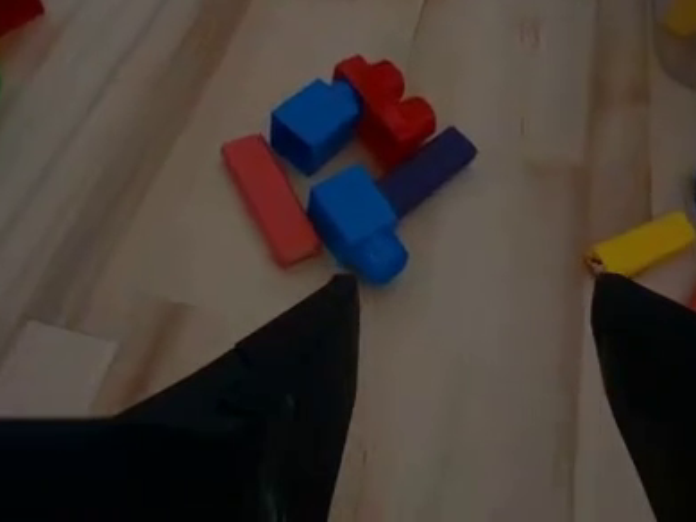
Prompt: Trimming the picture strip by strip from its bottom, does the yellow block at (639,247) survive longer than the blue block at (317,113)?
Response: No.

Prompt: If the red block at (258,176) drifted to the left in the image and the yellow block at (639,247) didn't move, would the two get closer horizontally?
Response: No.

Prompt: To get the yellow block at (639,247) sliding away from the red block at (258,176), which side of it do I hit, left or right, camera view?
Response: Left.

